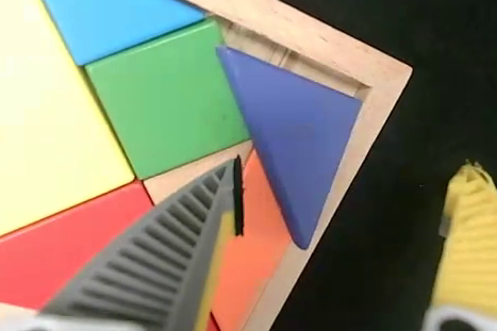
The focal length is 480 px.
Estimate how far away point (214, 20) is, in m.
0.124
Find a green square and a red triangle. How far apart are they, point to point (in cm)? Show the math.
Green square: at (163, 97), depth ~ 12.8 cm
Red triangle: at (35, 251), depth ~ 13.5 cm
Difference in the image plane ~ 5.7 cm
Depth difference = 13.5 - 12.8 = 0.7 cm
Straight-line distance = sqrt(difference in the image plane**2 + depth difference**2) = sqrt(5.7**2 + 0.7**2) = 5.7 cm
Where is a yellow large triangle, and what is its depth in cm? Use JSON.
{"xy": [13, 109], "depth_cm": 12.2}
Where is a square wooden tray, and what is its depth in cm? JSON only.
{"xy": [385, 80], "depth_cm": 13.8}
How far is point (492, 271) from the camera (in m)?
0.090
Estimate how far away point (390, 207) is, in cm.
15.9
